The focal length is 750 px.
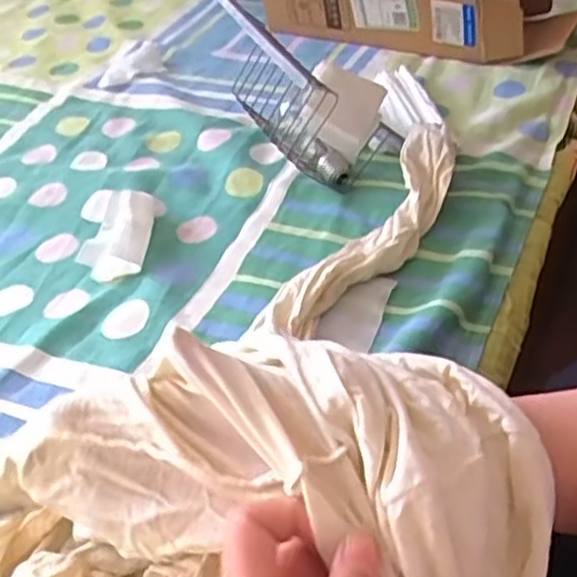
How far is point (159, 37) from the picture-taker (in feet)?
3.091

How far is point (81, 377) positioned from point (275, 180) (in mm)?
246

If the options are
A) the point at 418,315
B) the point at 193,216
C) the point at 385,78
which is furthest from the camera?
the point at 385,78

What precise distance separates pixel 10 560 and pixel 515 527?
28.6cm

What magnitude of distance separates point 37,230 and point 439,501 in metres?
0.497

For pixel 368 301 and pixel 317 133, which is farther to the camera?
pixel 317 133

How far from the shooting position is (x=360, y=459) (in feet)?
0.960

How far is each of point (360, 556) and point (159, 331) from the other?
0.318m

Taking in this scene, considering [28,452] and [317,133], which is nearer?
[28,452]

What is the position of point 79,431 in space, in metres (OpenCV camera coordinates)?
(-0.090, 0.062, 0.334)

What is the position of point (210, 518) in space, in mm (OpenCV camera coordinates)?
(-32, 96, 318)

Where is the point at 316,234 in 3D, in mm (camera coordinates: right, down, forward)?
(24, -46, 625)

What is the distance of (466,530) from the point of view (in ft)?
0.942

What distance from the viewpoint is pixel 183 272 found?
60.6 centimetres

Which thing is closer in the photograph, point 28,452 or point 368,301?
point 28,452

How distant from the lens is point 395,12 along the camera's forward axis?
813 millimetres

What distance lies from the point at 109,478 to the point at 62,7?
901 millimetres

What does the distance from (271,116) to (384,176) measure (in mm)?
168

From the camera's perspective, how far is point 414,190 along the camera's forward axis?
60.8cm

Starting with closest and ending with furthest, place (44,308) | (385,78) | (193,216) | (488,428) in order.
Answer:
(488,428), (44,308), (193,216), (385,78)

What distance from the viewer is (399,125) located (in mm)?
722

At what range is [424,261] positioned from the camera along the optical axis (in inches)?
23.12

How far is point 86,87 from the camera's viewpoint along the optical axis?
859 millimetres
